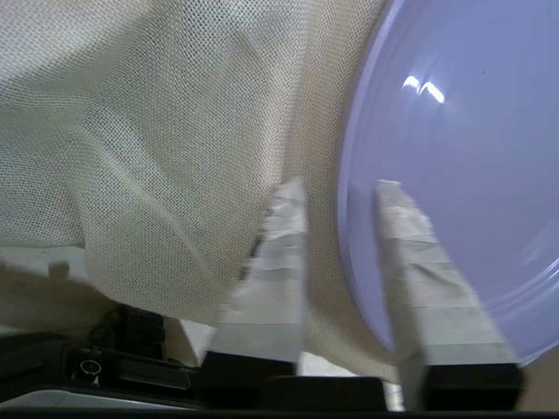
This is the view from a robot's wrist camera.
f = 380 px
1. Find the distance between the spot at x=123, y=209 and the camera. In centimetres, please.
roughly 12.4 centimetres
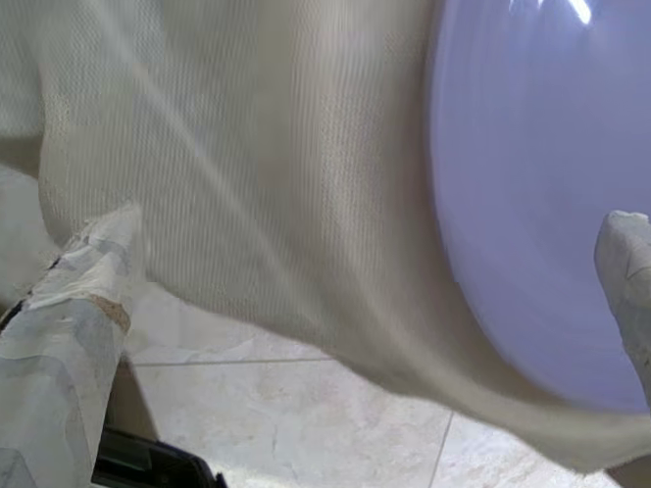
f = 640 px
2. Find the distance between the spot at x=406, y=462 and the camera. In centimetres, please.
roughly 90.6 centimetres
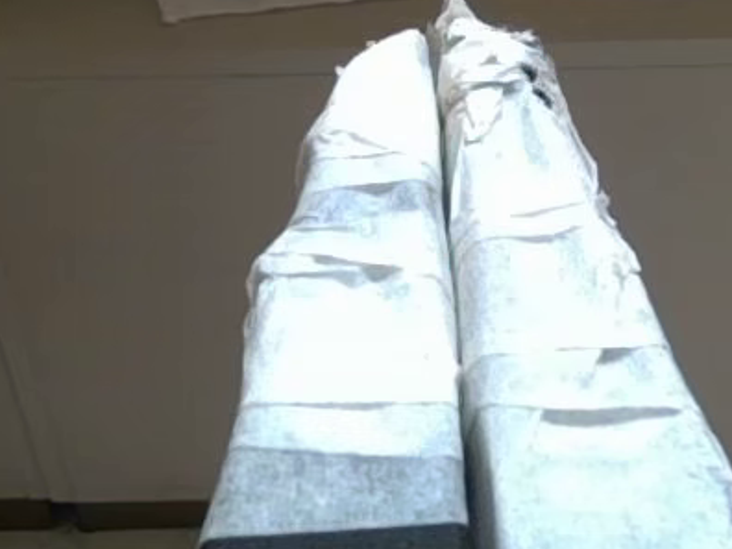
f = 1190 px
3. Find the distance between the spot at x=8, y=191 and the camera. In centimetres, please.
roughly 55.4 centimetres
